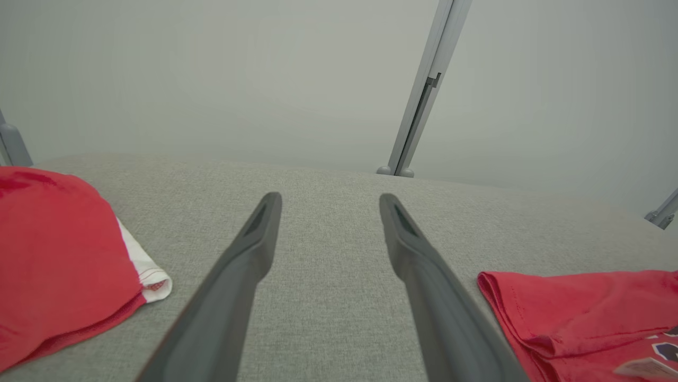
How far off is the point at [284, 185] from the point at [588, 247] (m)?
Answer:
Roughly 0.41 m
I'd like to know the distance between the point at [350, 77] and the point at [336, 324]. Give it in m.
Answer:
Roughly 0.54 m
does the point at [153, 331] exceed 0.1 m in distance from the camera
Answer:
Yes
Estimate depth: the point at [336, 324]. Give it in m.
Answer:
Roughly 0.19 m
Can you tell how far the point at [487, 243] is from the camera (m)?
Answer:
Roughly 0.30 m
